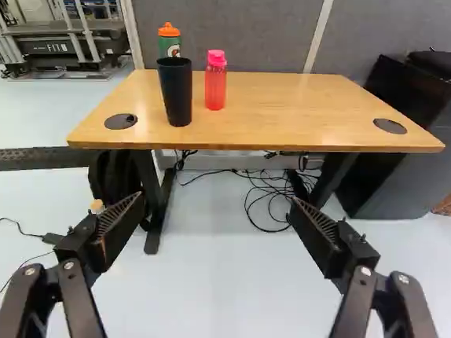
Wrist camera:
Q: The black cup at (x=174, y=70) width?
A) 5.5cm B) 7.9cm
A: B
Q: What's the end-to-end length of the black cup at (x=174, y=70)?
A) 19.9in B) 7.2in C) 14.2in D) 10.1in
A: B
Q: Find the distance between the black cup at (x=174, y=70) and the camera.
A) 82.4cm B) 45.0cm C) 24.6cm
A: B
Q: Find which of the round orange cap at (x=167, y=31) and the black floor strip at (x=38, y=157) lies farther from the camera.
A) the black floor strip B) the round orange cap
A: A
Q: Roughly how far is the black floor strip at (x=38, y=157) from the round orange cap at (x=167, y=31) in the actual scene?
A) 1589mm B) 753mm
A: A
